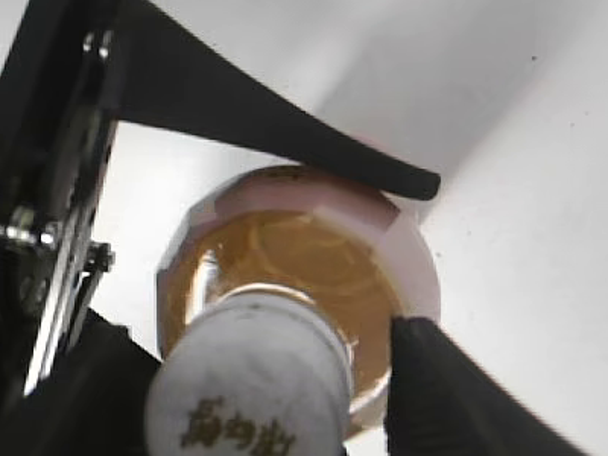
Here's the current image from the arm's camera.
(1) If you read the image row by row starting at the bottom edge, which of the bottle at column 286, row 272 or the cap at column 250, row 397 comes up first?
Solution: The cap
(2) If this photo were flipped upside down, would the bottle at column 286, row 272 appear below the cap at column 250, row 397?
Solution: Yes
